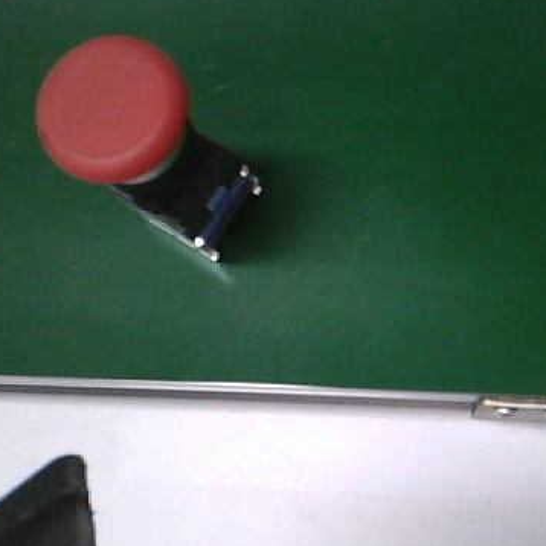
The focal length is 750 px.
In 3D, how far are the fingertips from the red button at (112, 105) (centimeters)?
About 11.0 cm
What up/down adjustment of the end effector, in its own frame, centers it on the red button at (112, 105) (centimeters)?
5.2 cm up
